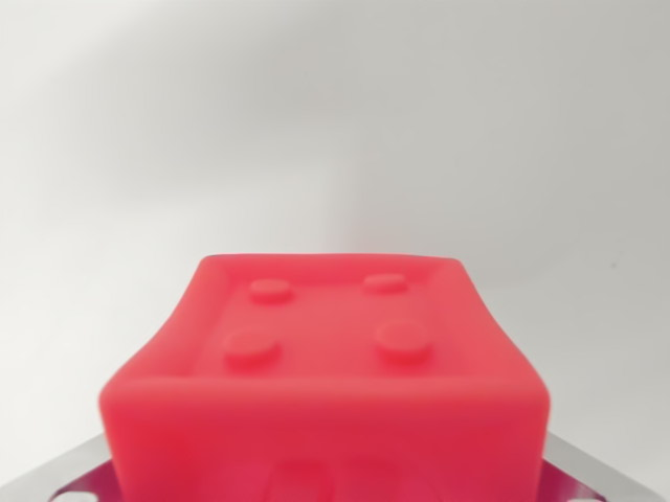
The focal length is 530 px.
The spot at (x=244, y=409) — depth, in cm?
6.6 centimeters.
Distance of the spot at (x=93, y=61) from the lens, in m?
0.149 meters.
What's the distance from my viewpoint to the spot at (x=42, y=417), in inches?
7.1 inches.
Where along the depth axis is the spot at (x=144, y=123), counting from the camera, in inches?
6.0 inches.
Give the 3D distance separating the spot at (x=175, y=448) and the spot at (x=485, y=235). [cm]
11.8 centimeters.
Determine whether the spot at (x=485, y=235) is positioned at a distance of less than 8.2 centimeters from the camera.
No.
